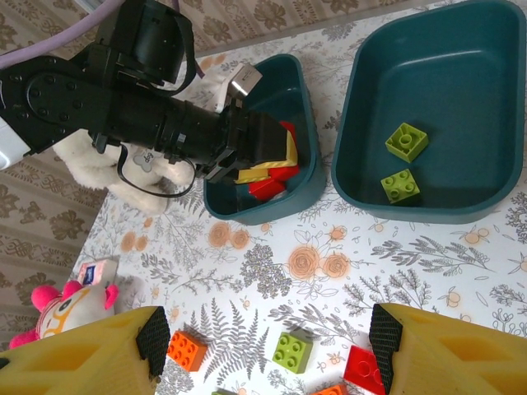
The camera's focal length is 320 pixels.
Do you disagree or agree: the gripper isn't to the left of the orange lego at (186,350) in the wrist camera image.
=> agree
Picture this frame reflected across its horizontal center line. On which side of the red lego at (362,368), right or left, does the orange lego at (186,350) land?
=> left
